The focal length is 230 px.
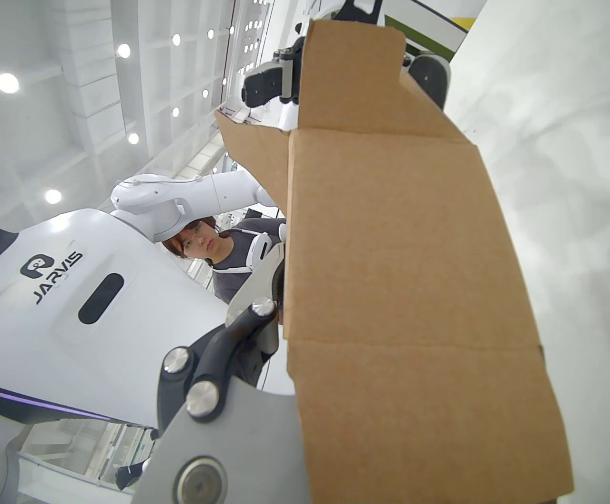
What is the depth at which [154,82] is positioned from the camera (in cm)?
436.6

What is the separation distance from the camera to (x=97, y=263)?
0.917ft

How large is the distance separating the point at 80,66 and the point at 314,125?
531.3 centimetres

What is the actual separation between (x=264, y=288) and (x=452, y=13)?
244.2 cm

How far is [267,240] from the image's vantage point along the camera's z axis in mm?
931

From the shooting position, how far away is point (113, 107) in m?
3.870

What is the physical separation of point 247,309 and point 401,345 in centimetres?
5.4

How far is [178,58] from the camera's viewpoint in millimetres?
4642

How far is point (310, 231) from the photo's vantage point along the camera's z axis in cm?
6.5

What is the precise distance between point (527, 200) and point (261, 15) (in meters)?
7.849

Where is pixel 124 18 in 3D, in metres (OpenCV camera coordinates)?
(-2.939, -3.676, 3.373)

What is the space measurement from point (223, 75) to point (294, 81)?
778.2 centimetres

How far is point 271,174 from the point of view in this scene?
0.391ft

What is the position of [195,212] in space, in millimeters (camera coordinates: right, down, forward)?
(-234, -60, 500)

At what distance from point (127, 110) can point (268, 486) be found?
592.7 cm

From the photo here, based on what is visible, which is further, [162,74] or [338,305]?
[162,74]

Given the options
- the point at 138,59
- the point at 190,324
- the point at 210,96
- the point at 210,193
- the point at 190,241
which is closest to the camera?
the point at 190,324

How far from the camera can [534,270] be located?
0.709 feet

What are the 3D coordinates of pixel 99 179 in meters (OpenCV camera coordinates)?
(-3.783, -1.126, 4.072)

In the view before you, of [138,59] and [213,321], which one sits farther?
[138,59]

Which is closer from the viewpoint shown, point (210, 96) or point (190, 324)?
point (190, 324)

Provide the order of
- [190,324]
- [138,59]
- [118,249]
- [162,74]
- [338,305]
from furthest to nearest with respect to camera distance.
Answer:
1. [162,74]
2. [138,59]
3. [190,324]
4. [118,249]
5. [338,305]

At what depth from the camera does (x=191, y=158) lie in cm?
608.4
